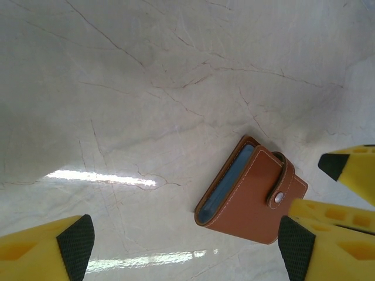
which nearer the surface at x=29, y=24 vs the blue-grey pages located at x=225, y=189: surface at x=29, y=24
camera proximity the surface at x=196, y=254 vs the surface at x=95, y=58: surface at x=95, y=58
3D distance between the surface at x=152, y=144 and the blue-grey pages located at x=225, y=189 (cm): 7
